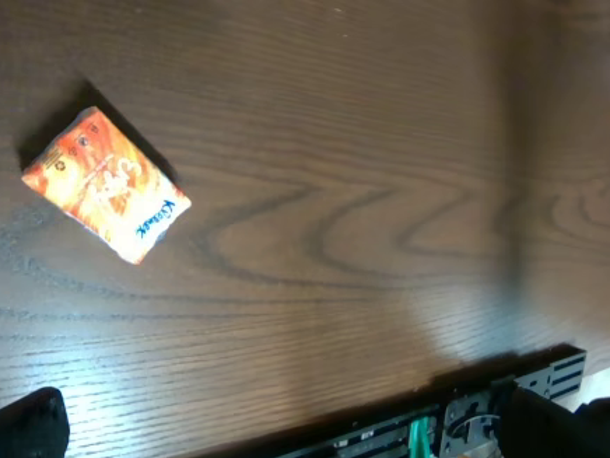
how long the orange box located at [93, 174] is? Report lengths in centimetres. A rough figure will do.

7

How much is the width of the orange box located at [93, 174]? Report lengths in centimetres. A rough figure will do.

5

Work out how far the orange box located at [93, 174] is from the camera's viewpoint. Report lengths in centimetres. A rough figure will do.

23

